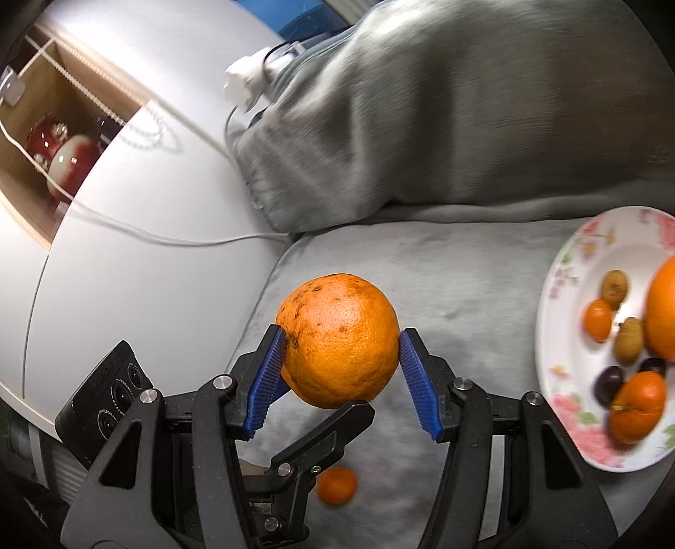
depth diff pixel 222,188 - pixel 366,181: 14.4 cm
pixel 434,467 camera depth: 13.9 cm
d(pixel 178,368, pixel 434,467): 41.3 cm
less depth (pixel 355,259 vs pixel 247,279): Pixel 355,259
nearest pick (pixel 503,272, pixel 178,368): Pixel 503,272
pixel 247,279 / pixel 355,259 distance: 22.2 cm
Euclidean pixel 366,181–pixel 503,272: 15.8 cm
